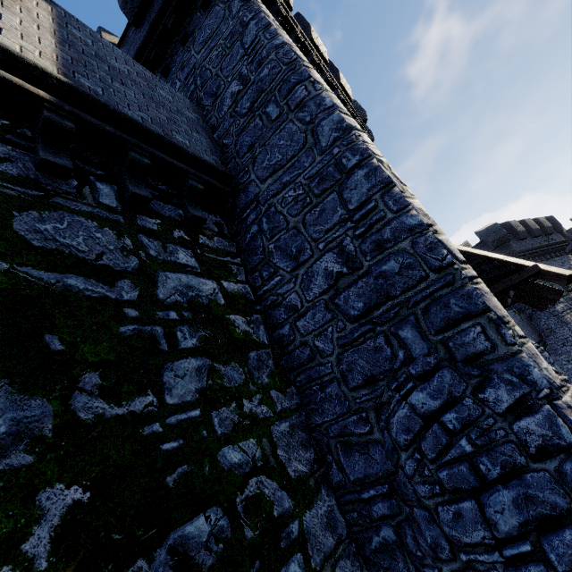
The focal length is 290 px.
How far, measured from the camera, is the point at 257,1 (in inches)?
266

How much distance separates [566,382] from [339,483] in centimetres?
295

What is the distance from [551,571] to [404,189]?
4.23 m

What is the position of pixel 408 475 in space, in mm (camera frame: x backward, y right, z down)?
(-3277, 1408, 2166)

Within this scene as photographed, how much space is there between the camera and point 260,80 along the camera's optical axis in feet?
19.5

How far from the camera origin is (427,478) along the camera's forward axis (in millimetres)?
3141

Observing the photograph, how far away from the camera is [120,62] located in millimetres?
5305

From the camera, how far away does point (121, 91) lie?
4730 mm

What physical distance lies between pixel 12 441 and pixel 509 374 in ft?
14.4

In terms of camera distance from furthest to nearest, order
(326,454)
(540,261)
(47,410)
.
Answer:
(540,261) > (326,454) > (47,410)

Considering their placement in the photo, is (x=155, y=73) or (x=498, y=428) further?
(x=155, y=73)

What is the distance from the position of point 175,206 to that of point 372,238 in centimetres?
332

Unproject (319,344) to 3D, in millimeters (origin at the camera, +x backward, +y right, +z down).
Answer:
(-4383, 514, 897)

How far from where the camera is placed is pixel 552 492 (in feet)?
8.31

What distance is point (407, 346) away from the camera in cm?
363

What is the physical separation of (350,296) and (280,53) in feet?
17.0

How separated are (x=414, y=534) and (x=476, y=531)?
2.90 feet

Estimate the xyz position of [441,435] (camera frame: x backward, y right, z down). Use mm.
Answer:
(-3064, 1662, 1604)

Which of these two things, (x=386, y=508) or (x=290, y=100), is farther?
(x=290, y=100)

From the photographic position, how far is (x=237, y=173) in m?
6.03

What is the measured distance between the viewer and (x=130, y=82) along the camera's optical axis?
203 inches

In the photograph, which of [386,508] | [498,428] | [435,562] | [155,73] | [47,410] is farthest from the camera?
[155,73]
